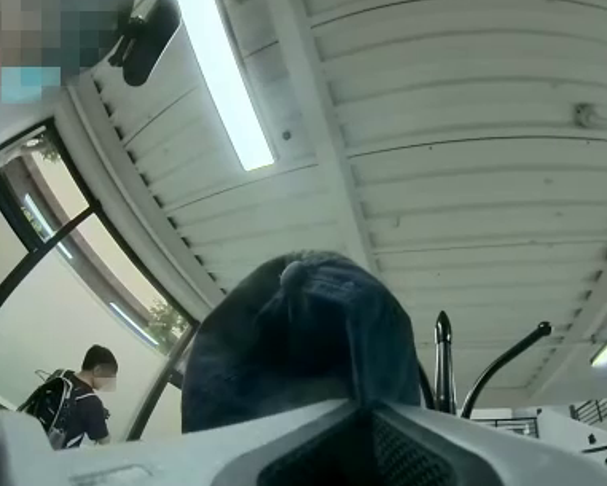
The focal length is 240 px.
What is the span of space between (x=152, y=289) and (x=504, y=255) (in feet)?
11.00

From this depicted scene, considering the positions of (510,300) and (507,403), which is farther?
(507,403)

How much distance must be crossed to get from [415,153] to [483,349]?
210.5 centimetres

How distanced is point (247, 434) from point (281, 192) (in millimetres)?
1692

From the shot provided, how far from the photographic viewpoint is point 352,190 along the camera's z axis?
1413 millimetres

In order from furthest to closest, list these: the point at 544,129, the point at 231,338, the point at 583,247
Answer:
1. the point at 583,247
2. the point at 544,129
3. the point at 231,338

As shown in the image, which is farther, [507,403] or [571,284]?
[507,403]

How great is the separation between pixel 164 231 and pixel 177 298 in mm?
805

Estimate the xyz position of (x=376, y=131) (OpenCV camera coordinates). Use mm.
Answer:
(368, -617, 1238)

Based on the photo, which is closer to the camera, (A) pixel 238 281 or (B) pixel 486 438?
(B) pixel 486 438

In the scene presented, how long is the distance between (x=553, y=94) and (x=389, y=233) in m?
1.26

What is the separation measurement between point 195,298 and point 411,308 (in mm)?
2307

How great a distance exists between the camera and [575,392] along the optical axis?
57.23 inches

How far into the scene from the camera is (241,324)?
135 mm

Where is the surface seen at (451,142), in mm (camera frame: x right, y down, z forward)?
(740, -562, 1087)

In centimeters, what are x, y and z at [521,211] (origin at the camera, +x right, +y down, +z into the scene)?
(127.3, -24.9, 107.6)

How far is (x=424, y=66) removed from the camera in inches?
37.63

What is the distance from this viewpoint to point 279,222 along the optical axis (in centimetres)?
187.4

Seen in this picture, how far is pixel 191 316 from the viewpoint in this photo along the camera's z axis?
2.88m

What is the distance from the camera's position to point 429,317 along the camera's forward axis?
1880 mm

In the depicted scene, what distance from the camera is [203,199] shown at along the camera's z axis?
2.04 meters

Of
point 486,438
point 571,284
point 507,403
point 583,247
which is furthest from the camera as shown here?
point 507,403

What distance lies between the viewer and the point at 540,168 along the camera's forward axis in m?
0.90
